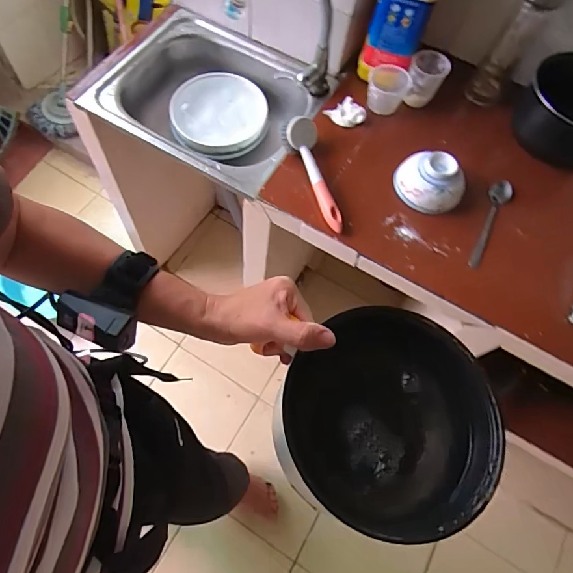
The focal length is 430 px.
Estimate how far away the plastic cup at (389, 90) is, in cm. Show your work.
Edges: (389, 65), (389, 116)
Physical span parallel to the image plane ≈ 9.0 cm
Span in the image = 116 − 65 = 51 px
Distance = focal length × physical span / span in the image = 430 × 9.0 / 51 = 75.9 cm
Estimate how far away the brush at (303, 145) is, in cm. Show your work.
Edges: (300, 116), (334, 233)
Physical span parallel to the image plane ≈ 19.4 cm
Span in the image = √((334 − 300)² + (233 − 116)²) = 122 px
Distance = focal length × physical span / span in the image = 430 × 19.4 / 122 = 68.4 cm
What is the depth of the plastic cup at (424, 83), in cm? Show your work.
Edges: (441, 52), (407, 106)
Physical span parallel to the image plane ≈ 11.3 cm
Span in the image = √((441 − 407)² + (106 − 52)²) = 64 px
Distance = focal length × physical span / span in the image = 430 × 11.3 / 64 = 75.9 cm
